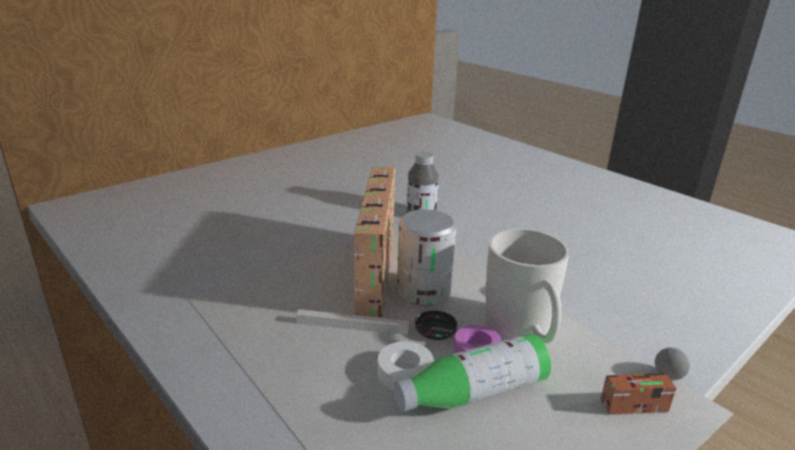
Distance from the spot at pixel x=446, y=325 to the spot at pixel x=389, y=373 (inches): 5.1 inches
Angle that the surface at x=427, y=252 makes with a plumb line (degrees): 0°
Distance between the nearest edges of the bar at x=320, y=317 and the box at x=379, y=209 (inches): 0.3 inches
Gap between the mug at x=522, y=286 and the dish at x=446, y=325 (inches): 1.5 inches
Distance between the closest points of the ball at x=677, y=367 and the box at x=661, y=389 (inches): 1.0 inches
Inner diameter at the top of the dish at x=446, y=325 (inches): 1.9 inches
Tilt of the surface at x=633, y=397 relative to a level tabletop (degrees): 90°
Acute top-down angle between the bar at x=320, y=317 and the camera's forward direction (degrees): 83°
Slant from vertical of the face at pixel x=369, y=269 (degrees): 0°
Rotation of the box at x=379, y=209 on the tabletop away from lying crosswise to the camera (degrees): 87°
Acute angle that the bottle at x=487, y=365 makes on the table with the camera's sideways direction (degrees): 23°
